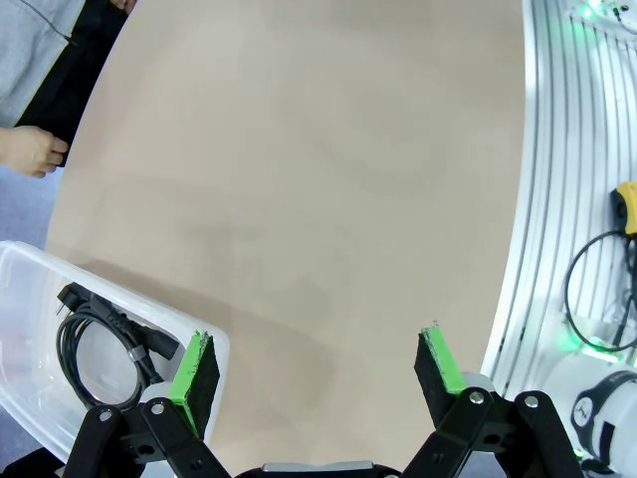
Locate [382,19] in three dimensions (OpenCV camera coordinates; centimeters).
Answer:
(8.2, -28.4, 38.9)

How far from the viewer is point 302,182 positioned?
0.38 meters

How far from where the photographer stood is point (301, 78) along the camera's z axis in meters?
0.40

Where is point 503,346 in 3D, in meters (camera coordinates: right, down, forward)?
(0.274, 0.150, 0.471)

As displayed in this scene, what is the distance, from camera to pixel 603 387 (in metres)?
0.32

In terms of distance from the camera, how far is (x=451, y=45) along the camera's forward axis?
0.37 m

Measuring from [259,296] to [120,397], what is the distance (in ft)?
0.76

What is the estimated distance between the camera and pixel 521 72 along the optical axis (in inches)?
14.08

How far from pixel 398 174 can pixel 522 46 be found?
0.828 feet

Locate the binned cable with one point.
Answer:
(100, 339)

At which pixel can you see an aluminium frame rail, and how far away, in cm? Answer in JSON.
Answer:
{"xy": [542, 199], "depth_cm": 48.0}

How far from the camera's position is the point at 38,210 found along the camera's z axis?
59.61 inches

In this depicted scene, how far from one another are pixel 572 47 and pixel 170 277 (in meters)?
0.78

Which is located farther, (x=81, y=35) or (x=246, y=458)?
(x=81, y=35)

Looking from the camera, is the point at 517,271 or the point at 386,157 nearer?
the point at 386,157

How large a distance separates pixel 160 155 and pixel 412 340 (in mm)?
364

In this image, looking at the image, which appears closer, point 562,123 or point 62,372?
point 62,372

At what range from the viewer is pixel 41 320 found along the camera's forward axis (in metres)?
0.40

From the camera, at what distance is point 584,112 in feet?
1.57
